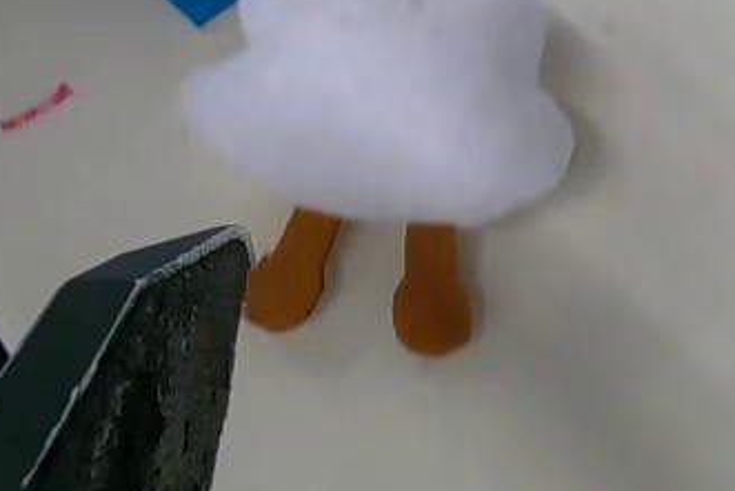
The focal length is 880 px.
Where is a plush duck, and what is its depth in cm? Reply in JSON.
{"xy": [383, 98], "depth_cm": 19.7}
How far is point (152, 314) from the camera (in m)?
0.07
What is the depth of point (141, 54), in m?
0.25
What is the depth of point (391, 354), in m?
0.21
